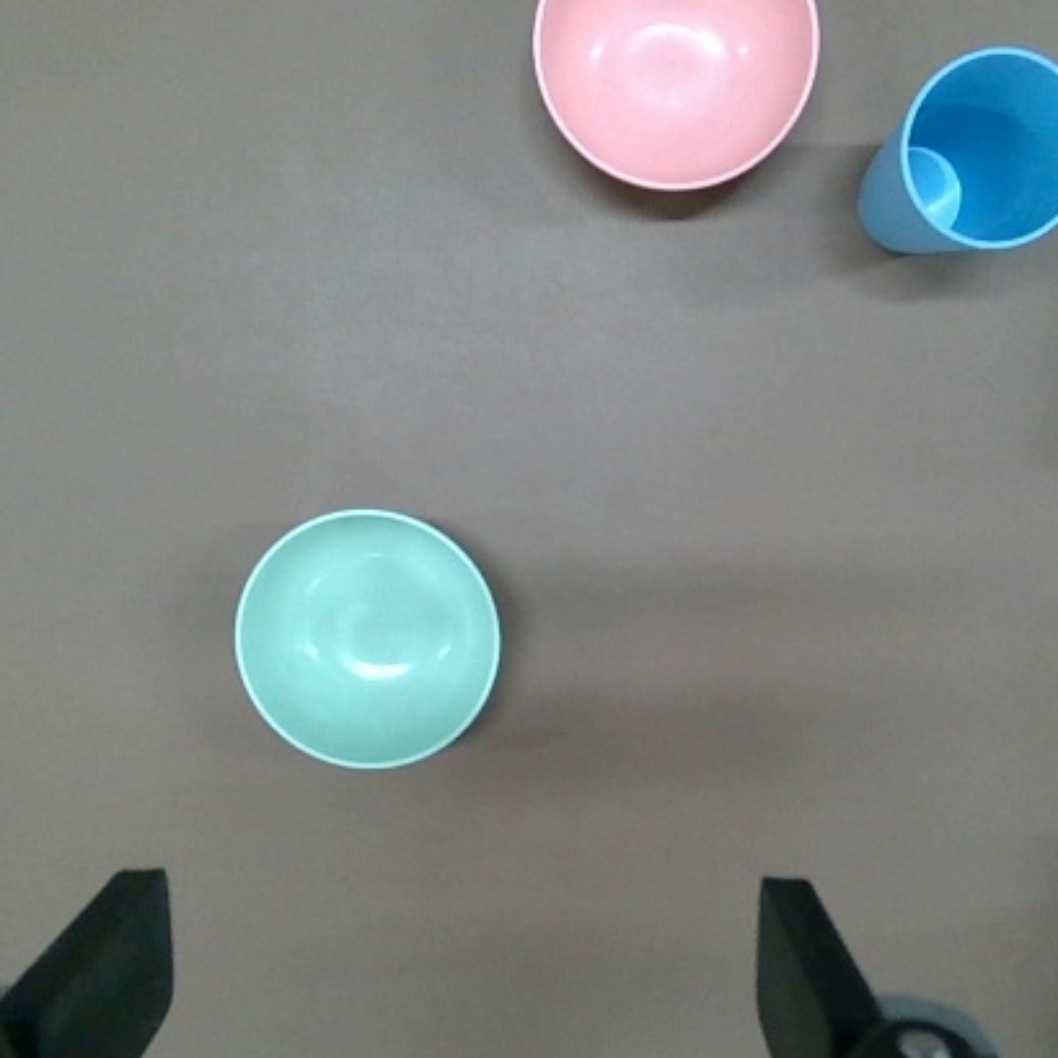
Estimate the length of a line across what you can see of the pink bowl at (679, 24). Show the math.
Actual size ≈ 13.6 cm
Opposite edges: (534, 50), (816, 50)
Size in pixels = 816 - 534 = 282 px
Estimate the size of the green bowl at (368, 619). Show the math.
Actual size ≈ 13.5 cm
Opposite edges: (236, 638), (497, 638)
Size in pixels = 497 - 236 = 261 px
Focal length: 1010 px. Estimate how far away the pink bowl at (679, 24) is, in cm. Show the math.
Depth = focal length · actual size / size in pixels = 1010 · 13.6 / 282 = 48.7 cm
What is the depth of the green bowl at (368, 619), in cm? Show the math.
Depth = focal length · actual size / size in pixels = 1010 · 13.5 / 261 = 52.2 cm
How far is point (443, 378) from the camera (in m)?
0.543
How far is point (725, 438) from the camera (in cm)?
54.6
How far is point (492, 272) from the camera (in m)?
0.535
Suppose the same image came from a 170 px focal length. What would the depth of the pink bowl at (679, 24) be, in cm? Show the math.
Depth = focal length · actual size / size in pixels = 170 · 13.6 / 282 = 8.2 cm
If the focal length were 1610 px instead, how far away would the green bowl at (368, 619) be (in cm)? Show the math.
Depth = focal length · actual size / size in pixels = 1610 · 13.5 / 261 = 83.3 cm
